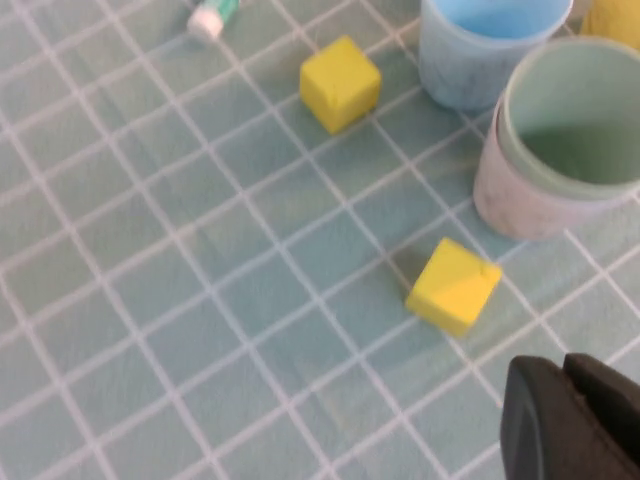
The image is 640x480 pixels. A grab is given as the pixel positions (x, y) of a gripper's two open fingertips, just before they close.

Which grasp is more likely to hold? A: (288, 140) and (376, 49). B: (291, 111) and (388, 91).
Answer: A

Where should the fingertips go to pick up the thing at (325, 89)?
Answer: [[299, 60], [372, 145]]

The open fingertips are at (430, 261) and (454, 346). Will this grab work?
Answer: No

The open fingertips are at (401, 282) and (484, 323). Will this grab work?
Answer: Yes

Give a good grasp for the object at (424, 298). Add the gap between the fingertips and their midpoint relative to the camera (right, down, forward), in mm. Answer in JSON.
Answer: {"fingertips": [[400, 269], [494, 321]], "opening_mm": 58, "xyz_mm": [70, 26, 340]}

